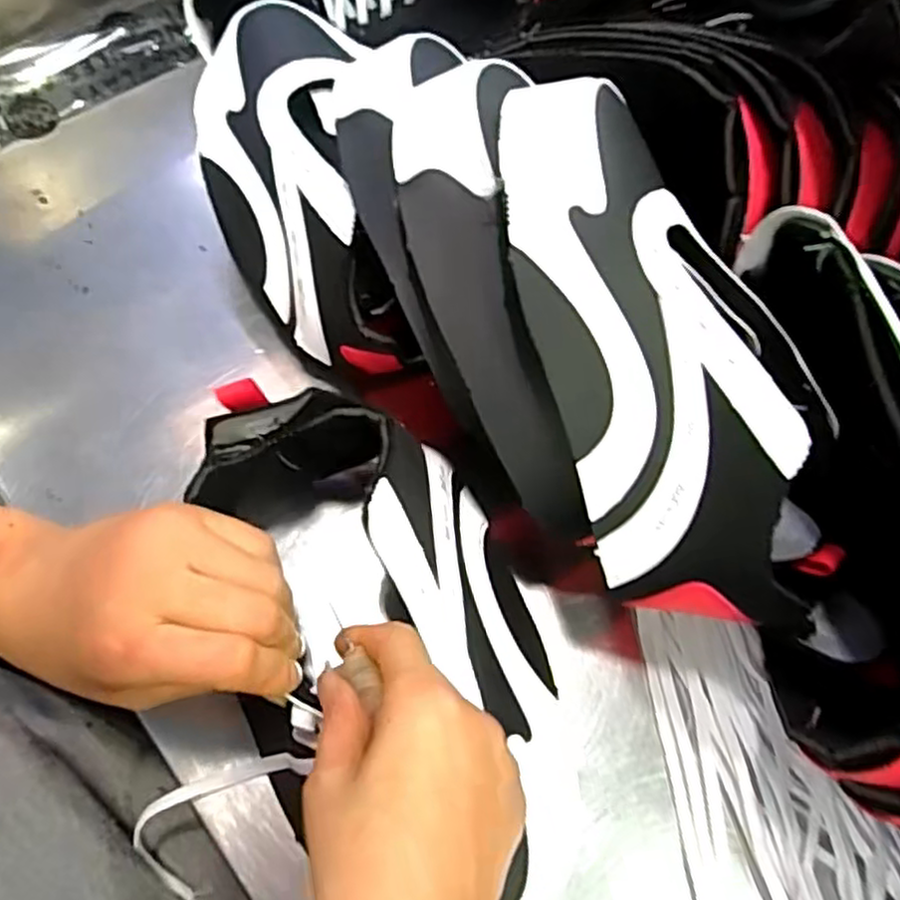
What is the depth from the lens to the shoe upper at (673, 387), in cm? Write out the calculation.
Edge pixels: (584, 80), (750, 619)
Actual size parallel to the image plane ≈ 23.3 cm
Apparent size = √((750 − 584)² + (619 − 80)²) = 564 px
Focal length ≈ 710 px
Distance = focal length × actual size / apparent size = 710 × 23.3 / 564 = 29.3 cm
